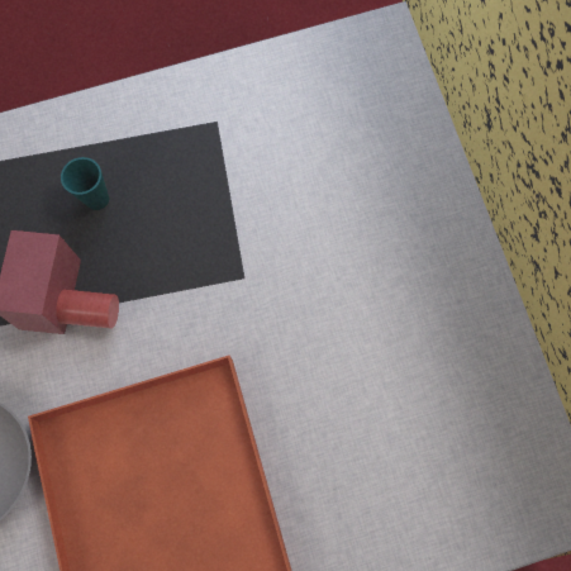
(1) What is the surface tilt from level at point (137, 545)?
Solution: 0 deg
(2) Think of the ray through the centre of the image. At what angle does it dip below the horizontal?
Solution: 71 deg
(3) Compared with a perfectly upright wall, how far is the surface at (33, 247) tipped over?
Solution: 90 deg
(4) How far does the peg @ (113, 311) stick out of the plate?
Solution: 61 mm
